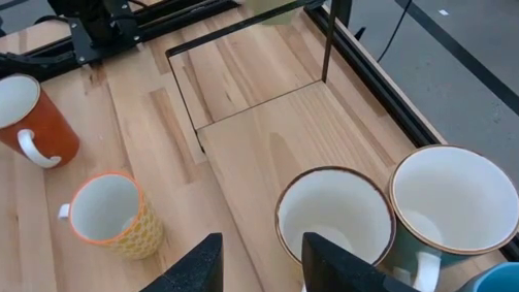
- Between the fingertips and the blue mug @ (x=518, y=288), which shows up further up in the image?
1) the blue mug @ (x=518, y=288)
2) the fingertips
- 2)
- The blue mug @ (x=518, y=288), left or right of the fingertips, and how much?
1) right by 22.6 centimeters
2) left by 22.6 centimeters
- 1)
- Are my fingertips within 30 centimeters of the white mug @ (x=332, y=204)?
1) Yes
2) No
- 1)
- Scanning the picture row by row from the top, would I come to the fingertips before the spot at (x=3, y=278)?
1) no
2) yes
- 2)
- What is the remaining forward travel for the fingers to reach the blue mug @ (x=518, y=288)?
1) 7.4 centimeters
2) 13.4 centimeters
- 2)
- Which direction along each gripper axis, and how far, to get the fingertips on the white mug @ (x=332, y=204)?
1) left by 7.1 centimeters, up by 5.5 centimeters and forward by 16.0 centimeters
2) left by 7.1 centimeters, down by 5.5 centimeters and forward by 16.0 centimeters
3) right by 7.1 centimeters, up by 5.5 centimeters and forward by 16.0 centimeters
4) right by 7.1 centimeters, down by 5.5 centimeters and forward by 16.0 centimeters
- 4)
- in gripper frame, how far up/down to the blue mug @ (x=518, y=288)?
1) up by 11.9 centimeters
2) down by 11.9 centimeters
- 2)
